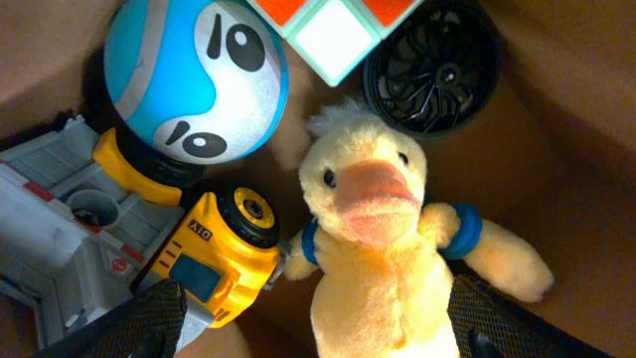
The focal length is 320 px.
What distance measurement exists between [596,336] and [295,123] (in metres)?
0.137

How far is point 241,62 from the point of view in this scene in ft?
0.291

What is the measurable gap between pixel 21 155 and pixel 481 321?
135 millimetres

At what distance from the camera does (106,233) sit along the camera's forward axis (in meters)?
0.101

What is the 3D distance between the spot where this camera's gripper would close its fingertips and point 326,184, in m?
0.040

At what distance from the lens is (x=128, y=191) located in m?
0.114

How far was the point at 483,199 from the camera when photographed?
16.7cm

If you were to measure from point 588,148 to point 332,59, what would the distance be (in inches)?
4.56

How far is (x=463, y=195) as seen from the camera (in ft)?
0.544

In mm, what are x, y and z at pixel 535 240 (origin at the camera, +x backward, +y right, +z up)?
(-148, 100, -28)

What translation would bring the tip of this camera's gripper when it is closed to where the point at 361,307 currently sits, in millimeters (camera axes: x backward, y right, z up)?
(-15, 15, -10)

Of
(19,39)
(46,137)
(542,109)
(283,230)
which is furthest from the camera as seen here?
(283,230)

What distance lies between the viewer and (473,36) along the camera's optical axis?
0.115m

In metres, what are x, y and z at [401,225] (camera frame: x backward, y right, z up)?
(-0.108, 0.028, -0.015)

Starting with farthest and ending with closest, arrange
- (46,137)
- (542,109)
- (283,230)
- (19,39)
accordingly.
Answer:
(283,230), (542,109), (46,137), (19,39)

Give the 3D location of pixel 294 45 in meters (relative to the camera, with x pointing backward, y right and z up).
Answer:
(-0.085, -0.006, 0.036)

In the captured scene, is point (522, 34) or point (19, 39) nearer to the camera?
point (19, 39)

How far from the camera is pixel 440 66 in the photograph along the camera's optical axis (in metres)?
0.118

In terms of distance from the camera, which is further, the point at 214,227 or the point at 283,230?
the point at 283,230

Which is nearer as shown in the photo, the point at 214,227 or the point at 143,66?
the point at 143,66

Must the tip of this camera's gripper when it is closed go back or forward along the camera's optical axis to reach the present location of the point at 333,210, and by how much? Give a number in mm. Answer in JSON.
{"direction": "forward", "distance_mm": 19}

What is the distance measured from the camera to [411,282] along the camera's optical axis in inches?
4.36

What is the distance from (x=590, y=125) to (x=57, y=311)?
18.7 cm

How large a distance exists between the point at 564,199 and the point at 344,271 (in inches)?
4.44

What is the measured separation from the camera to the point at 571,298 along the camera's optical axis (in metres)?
0.119

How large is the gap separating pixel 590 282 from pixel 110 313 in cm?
15.4

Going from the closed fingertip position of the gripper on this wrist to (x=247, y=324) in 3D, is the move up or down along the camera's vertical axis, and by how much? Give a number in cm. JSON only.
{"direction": "down", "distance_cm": 4.8}
